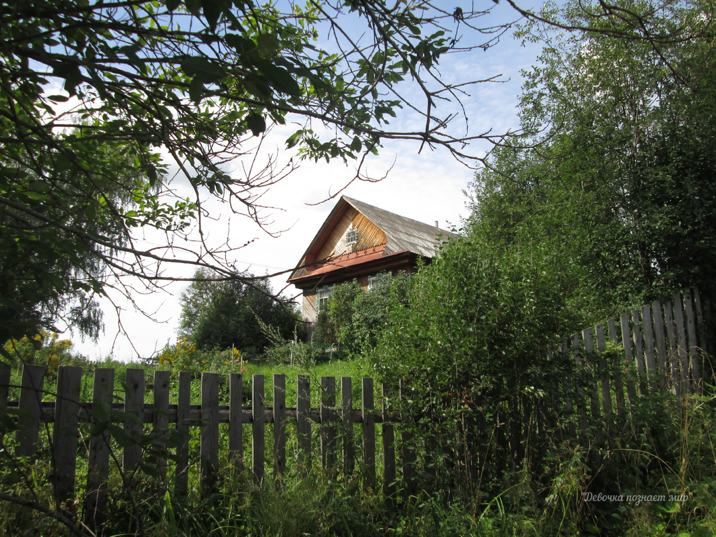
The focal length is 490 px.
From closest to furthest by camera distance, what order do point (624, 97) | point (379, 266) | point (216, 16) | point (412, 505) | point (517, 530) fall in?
point (216, 16)
point (517, 530)
point (412, 505)
point (624, 97)
point (379, 266)

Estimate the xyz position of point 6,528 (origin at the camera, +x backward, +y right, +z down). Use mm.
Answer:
(-2250, -1636, 1210)

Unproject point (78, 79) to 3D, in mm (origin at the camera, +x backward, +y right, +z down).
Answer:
(-1426, -826, -560)

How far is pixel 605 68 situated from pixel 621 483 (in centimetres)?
696

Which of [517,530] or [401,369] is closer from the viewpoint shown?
[517,530]

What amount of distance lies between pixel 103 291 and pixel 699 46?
9.32 m

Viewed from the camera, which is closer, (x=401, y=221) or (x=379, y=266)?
(x=379, y=266)

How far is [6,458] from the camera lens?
211 cm

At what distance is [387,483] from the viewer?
359 centimetres

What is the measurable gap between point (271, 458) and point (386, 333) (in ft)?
4.08

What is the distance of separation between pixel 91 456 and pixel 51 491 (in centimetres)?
28

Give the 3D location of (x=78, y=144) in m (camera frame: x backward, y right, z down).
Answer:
(-2.24, -1.30, -0.58)

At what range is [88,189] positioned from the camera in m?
2.45

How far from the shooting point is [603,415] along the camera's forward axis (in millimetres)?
4123

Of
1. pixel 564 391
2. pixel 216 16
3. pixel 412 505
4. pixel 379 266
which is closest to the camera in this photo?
pixel 216 16

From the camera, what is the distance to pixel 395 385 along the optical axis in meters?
3.75

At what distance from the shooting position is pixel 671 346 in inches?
234

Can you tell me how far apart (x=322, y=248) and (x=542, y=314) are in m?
17.3

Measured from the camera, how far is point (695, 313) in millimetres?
6697

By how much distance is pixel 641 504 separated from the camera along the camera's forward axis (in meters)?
2.94

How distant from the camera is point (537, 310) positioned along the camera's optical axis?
3.63 m

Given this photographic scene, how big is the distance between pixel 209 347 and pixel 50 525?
17.1 m

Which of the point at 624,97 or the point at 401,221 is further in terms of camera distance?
the point at 401,221
